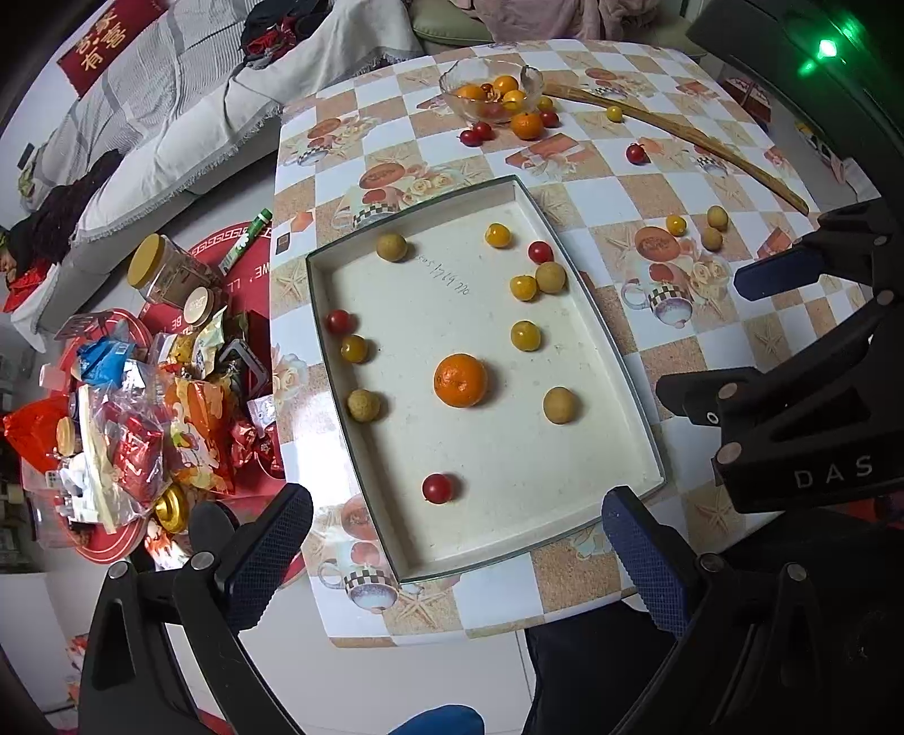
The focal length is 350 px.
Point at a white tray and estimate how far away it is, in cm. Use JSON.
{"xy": [508, 480], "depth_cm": 25.7}
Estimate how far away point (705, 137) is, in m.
0.291
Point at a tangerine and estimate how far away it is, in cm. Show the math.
Position in the image: (460, 380)
Edges: (433, 380), (490, 380)
Span in pixels = 490 - 433 = 57 px
True span ≈ 4.0 cm
Distance from the camera = focal length × true span / span in pixels = 350 × 4.0 / 57 = 24.6 cm
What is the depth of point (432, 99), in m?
0.359
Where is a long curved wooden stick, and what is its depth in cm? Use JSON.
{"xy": [706, 141], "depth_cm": 28.7}
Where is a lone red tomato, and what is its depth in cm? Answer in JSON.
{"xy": [637, 152], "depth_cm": 28.6}
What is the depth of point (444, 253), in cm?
30.0
